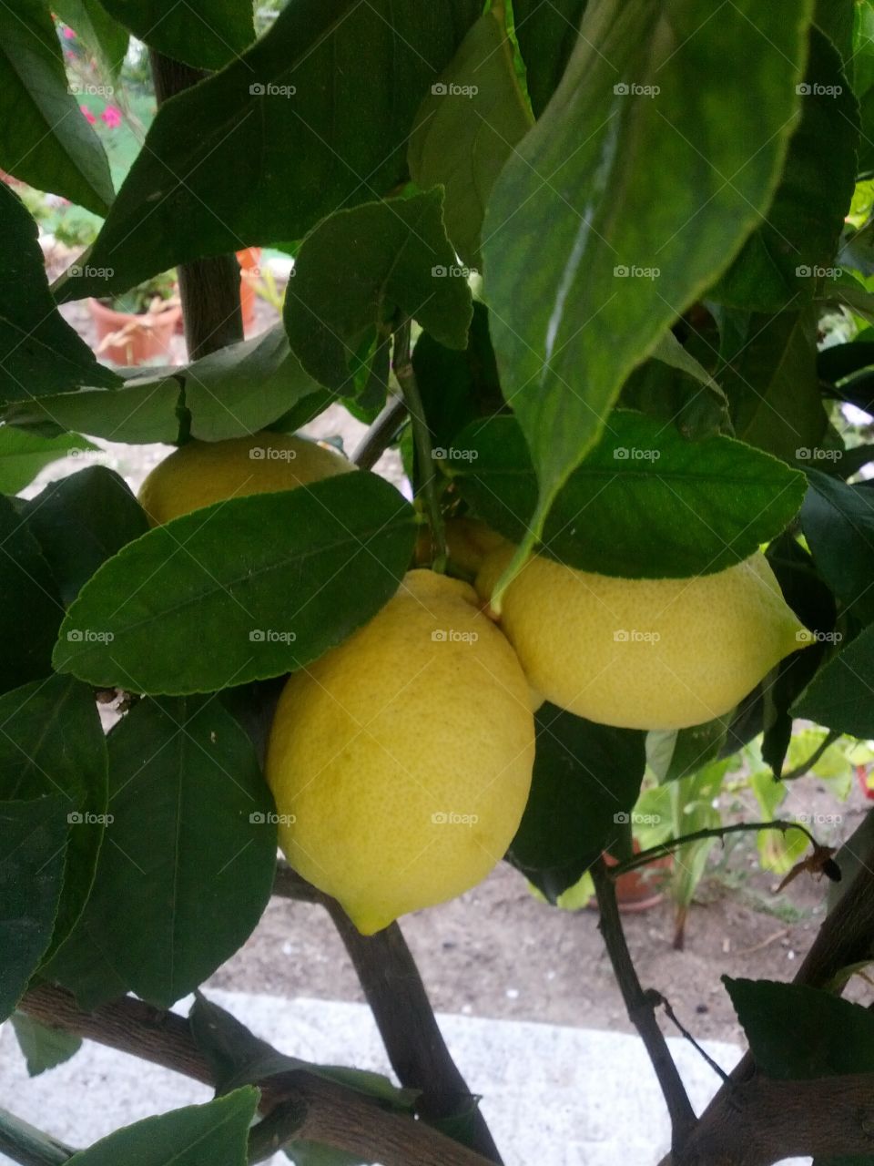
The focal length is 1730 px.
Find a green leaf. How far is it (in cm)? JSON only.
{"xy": [240, 590], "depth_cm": 43.9}
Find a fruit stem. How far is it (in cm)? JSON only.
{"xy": [420, 441], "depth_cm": 47.7}
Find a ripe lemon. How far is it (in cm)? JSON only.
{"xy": [406, 756], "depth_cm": 44.3}
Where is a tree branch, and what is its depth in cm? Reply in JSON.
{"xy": [200, 273], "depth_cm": 58.3}
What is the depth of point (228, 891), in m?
0.472
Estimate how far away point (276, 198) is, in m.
0.456
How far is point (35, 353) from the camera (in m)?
0.443
